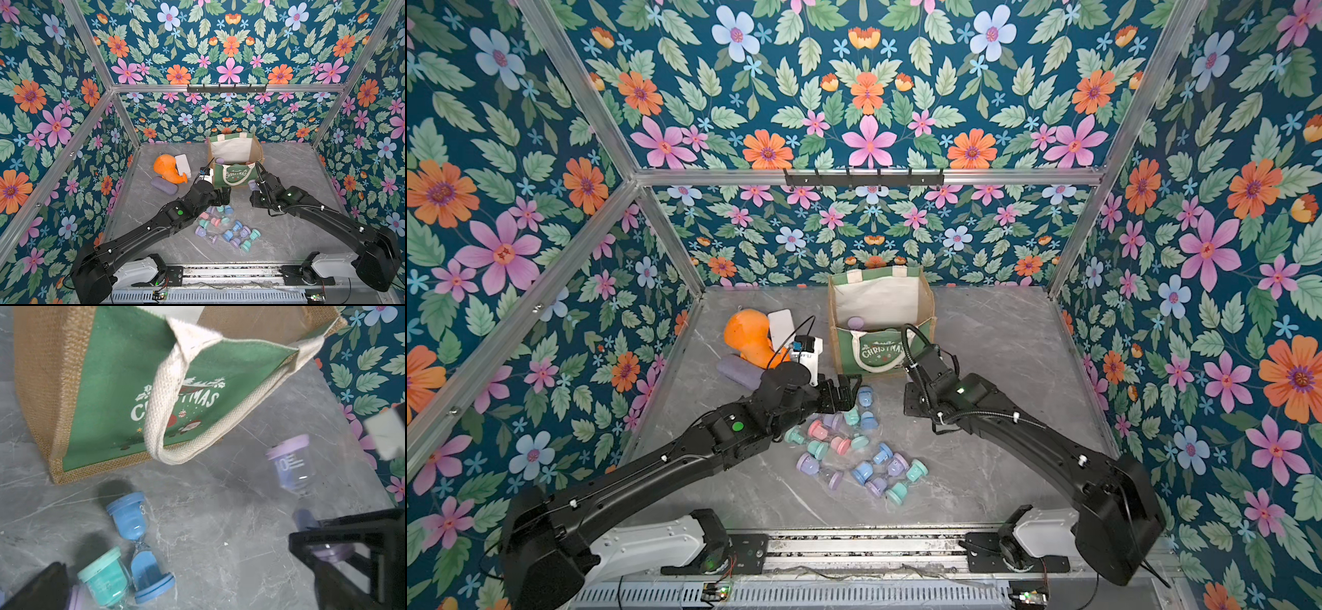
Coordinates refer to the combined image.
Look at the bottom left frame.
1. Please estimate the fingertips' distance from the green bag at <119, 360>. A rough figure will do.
Estimated at 0.13m.
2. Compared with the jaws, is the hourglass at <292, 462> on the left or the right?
Pretty sure it's right.
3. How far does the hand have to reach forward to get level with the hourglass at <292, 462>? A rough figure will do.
Approx. 0.12m.
